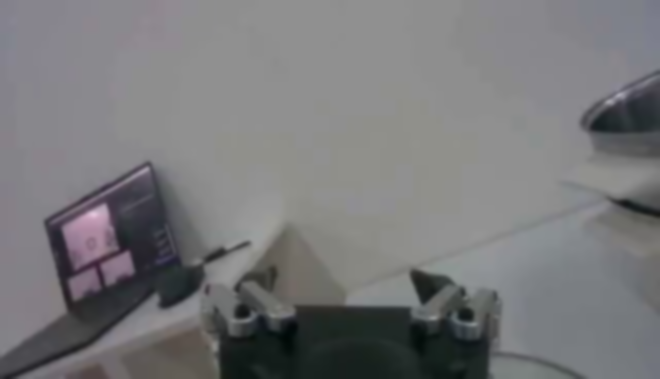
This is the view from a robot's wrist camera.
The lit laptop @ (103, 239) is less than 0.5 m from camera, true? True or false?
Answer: false
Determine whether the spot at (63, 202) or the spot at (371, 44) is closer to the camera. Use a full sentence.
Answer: When the spot at (63, 202) and the spot at (371, 44) are compared by distance to the camera, the closer is the spot at (371, 44).
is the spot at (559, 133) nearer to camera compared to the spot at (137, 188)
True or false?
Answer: true
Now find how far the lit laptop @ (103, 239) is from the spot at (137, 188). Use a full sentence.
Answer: The segment joining the spot at (137, 188) and the lit laptop @ (103, 239) has a length of 0.148 m.
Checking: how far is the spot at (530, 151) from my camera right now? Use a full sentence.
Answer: The camera sees the spot at (530, 151) at a depth of 0.611 m.
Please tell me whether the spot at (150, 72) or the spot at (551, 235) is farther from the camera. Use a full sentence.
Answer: Comparing the spot at (150, 72) with the spot at (551, 235), the object at greater depth is the spot at (150, 72).
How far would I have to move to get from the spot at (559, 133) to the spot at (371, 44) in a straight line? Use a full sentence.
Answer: The vector from the spot at (559, 133) to the spot at (371, 44) has a length of 0.368 m.
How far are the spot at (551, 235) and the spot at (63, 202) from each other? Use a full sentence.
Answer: The spot at (551, 235) and the spot at (63, 202) are 1.065 m apart.
